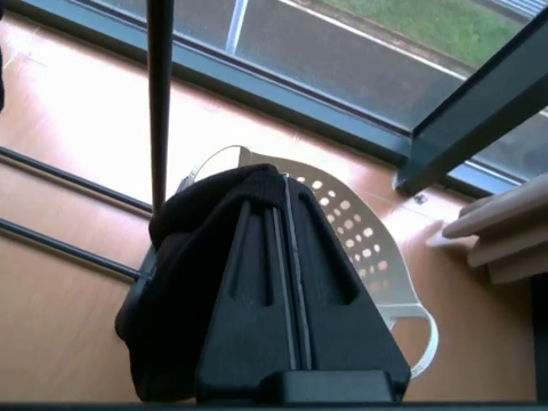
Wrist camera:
Tell me how far into the scene point x=90, y=371 sits, measured from the camera. (in millimetres) Roughly is fine.
around 736 mm

Which of these is closer to the viewer: point x=133, y=55 or point x=22, y=188?
point x=22, y=188

At what distance from the camera does point x=377, y=151 appear? (in millimetres) Roughly is fine.
around 1188 mm

